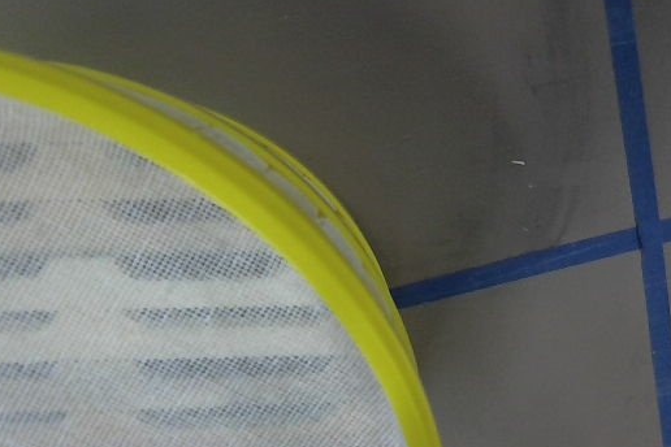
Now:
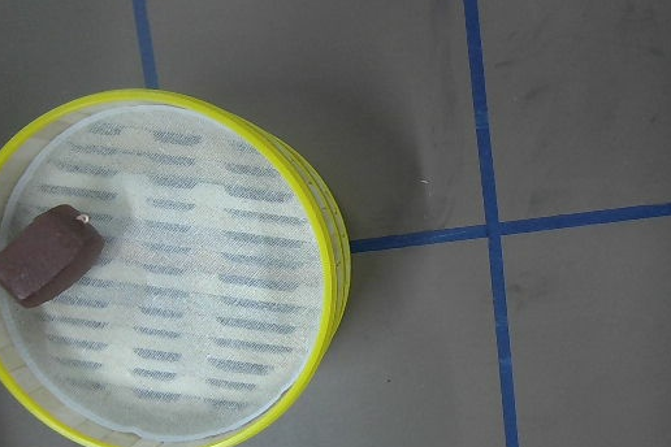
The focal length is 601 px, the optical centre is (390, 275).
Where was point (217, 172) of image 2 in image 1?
[91, 227]
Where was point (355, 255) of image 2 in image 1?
[405, 315]
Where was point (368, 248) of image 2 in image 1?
[426, 298]
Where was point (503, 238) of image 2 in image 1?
[668, 247]
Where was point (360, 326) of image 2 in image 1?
hidden
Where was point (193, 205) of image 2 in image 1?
[47, 316]
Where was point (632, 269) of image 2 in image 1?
out of view
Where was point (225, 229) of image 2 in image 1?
[139, 358]
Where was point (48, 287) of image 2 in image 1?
out of view
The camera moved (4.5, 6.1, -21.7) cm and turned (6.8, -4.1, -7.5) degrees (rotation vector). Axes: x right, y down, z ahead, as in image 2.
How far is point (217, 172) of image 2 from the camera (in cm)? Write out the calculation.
In image 1: (91, 227)
Lens distortion: small
Corrected for the turn = (91, 227) rotated by (-6.8, 4.1, 7.5) degrees = (148, 264)
Shift in y = 264 − 172 = 92 px
Pixels from centre = 264 − 275 = -11 px
Depth = (focal length × move down − pixels from centre × move ahead) / shift = (601 × 6.1 − (-11) × (-21.7)) / 92 = (3666.1 − 238.7) / 92 = 3427.4 / 92 = 37.3 cm
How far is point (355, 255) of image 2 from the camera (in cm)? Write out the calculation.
In image 1: (405, 315)
Lens distortion: small
Corrected for the turn = (405, 315) rotated by (-6.8, 4.1, 7.5) degrees = (438, 392)
Shift in y = 392 − 255 = 137 px
Pixels from centre = 392 − 275 = 117 px
Depth = (focal length × move down − pixels from centre × move ahead) / shift = (601 × 6.1 − 117 × (-21.7)) / 137 = (3666.1 − (-2538.9)) / 137 = 6205 / 137 = 45.3 cm
